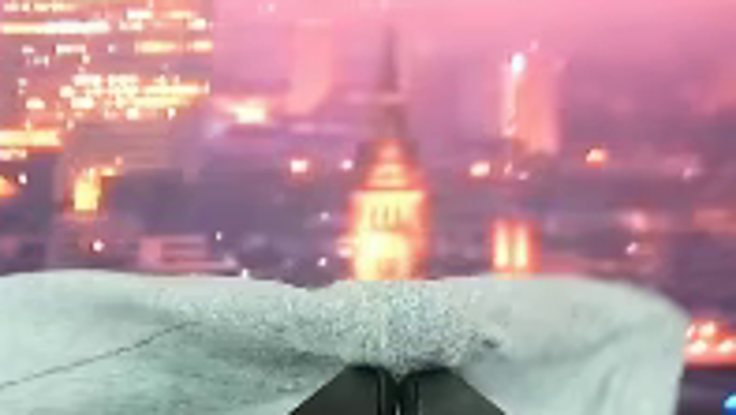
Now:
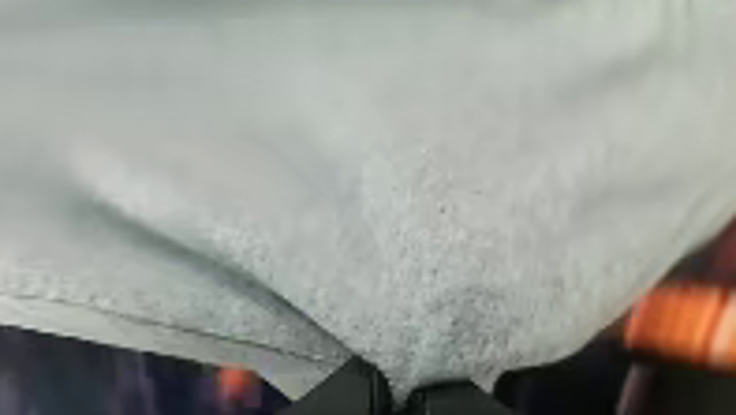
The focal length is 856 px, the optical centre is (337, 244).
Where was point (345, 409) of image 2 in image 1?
on the gripper
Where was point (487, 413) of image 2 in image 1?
on the gripper
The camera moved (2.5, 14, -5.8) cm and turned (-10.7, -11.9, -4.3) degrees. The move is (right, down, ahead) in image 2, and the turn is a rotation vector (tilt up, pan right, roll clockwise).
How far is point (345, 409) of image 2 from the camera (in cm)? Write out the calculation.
Match in image 1: it moves with the camera, so can't triangulate
Depth by eye ≈ 13.4 cm
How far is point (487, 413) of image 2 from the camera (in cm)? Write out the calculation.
Match in image 1: it moves with the camera, so can't triangulate
Depth by eye ≈ 13.2 cm
